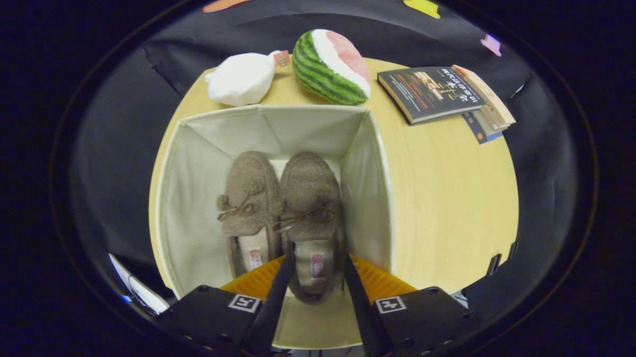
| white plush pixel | column 241, row 80 |
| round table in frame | Yes |
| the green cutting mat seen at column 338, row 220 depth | Green cutting mat not visible |
